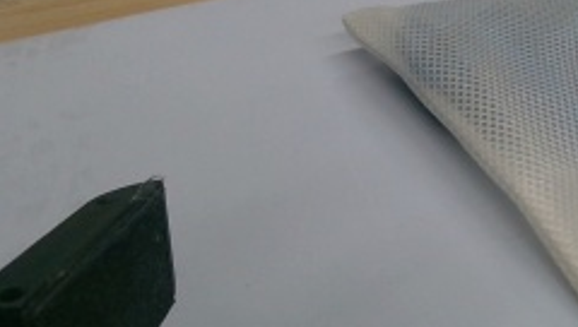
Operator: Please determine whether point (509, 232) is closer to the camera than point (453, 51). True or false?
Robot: true
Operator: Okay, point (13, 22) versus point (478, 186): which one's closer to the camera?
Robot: point (478, 186)
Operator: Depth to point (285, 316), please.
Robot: ~21.1 cm
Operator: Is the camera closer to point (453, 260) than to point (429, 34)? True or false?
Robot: true
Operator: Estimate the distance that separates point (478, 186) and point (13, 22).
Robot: ~34.5 cm
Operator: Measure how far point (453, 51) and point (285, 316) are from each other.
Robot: ~16.4 cm
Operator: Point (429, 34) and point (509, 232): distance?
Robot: ~11.8 cm
